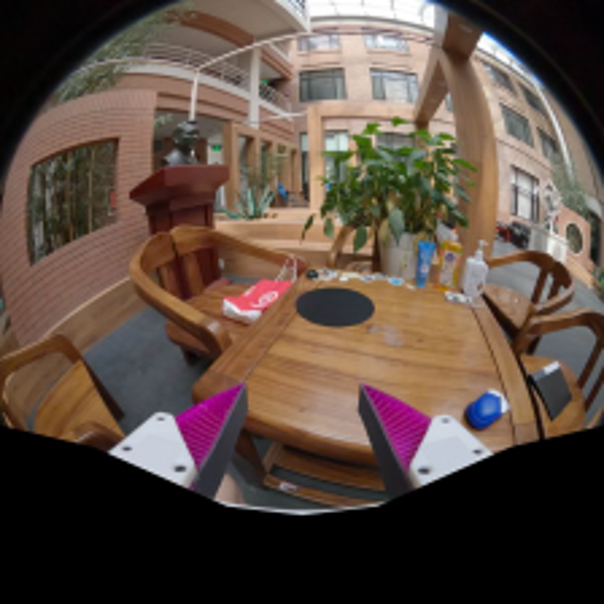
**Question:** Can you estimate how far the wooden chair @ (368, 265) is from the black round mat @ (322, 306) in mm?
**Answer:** 998

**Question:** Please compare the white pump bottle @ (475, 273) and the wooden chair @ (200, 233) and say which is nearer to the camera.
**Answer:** white pump bottle

